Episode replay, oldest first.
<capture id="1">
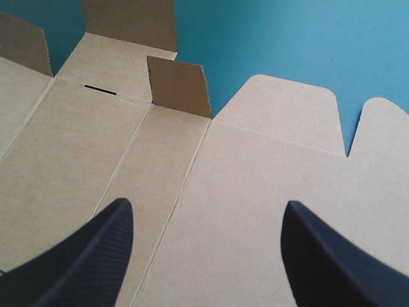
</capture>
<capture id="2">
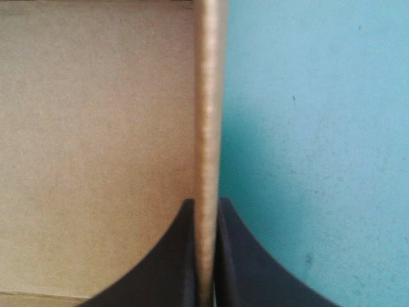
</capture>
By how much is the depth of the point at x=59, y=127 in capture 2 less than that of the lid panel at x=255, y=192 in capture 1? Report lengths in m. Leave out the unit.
0.23
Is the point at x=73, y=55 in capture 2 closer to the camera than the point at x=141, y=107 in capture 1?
Yes.
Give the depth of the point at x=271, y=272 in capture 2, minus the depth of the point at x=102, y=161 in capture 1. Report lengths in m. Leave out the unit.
-0.36
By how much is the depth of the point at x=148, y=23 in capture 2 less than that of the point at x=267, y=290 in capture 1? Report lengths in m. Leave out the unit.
0.19
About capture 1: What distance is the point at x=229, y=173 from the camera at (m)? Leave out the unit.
0.41
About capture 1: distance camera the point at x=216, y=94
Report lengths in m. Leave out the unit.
0.47
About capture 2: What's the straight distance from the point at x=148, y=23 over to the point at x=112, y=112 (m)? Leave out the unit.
0.05
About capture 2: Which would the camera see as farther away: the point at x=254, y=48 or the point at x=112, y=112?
point at x=254, y=48
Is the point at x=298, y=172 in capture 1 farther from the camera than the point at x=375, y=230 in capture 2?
Yes.
